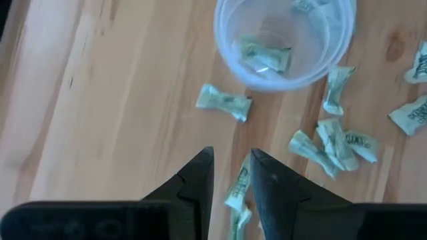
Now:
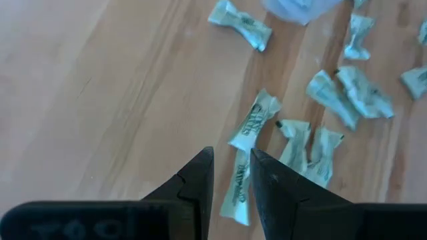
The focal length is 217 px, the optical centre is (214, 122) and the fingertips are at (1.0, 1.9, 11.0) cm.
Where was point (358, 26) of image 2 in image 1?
[335, 79]
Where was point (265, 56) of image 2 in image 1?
[247, 125]
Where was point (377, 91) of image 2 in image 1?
[359, 138]
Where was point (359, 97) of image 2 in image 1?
[335, 152]
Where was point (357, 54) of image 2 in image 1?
[335, 108]
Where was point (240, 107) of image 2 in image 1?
[230, 171]
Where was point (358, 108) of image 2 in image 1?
[334, 162]
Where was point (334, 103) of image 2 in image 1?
[314, 157]
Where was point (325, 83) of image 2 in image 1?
[304, 139]
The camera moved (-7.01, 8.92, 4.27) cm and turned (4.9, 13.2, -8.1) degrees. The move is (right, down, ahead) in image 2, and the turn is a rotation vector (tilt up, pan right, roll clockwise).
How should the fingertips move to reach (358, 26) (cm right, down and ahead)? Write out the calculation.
In image 1: (335, 79)
Lens distortion: small
Without the rotation = (335, 79) rotated by (-4.9, -13.2, 8.1) degrees = (278, 113)
Disparity in y = 113 - 26 = 87 px
Pixels from centre = 113 - 122 = -9 px
Depth = (focal length × move down - pixels from centre × move ahead) / disparity = (217 × 8.92 - (-9) × 4.27) / 87 = (1935.64 - (-38.43)) / 87 = 1974.07 / 87 = 22.7 cm
Right of the camera ≈ 15.2 cm
Down from the camera ≈ -10.2 cm
Offset = (right, down, depth) - fingertips = (15.2, -10.2, 22.7) - (1.0, 1.9, 11.0) = (14.2, -12.1, 11.7) cm
Between the fingers? no
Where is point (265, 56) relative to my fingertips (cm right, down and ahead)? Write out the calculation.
In image 1: (247, 125)
Lens distortion: small
Without the rotation = (247, 125) rotated by (-4.9, -13.2, 8.1) degrees = (195, 145)
Disparity in y = 145 - 56 = 89 px
Pixels from centre = 145 - 122 = 23 px
Depth = (focal length × move down - pixels from centre × move ahead) / disparity = (217 × 8.92 - 23 × 4.27) / 89 = (1935.64 - 98.21) / 89 = 1837.43 / 89 = 20.6 cm
Right of the camera = (x - centre x) × depth / focal length = (265 - 214) × 20.6 / 217 = 4.8 cm
Down from the camera = (y - centre y) × depth / focal length = (56 - 122) × 20.6 / 217 = -6.3 cm
Offset = (right, down, depth) - fingertips = (4.8, -6.3, 20.6) - (1.0, 1.9, 11.0) = (3.8, -8.2, 9.6) cm
Between the fingers? no
